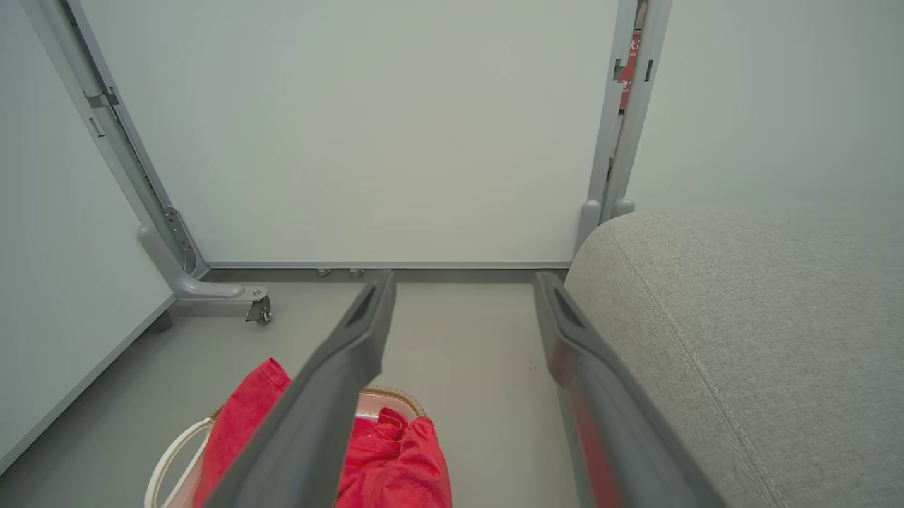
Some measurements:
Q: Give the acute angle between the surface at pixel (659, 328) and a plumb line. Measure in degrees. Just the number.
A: 46
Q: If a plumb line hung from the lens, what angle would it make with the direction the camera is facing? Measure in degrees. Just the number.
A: 56
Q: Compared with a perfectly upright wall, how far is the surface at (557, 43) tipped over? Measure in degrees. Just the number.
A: 2
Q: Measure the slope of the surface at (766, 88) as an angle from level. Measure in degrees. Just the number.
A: 88
